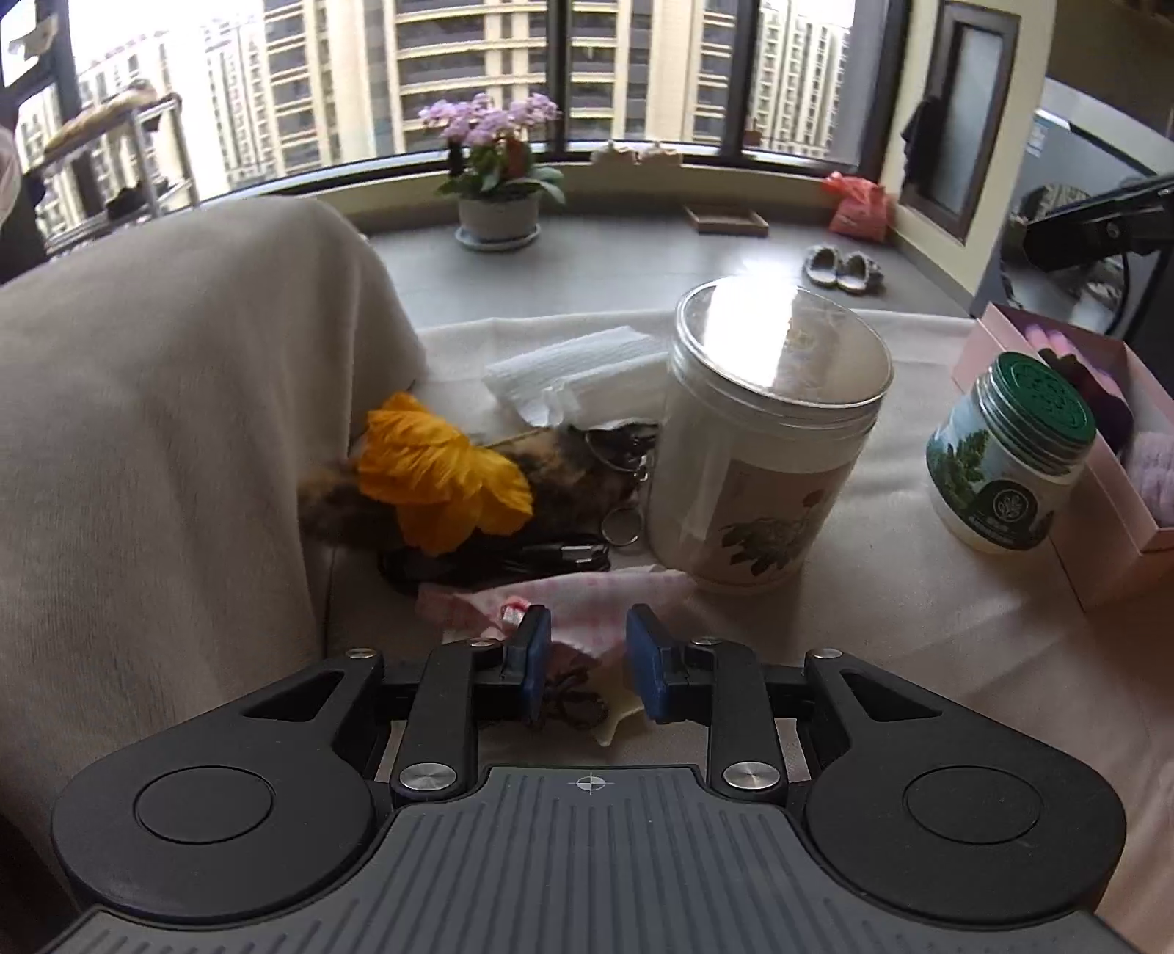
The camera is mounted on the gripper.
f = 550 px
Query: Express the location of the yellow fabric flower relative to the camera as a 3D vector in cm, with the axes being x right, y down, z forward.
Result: (-4.5, 0.2, 17.2)
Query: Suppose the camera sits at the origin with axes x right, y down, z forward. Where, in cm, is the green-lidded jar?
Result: (18.2, -1.3, 18.8)
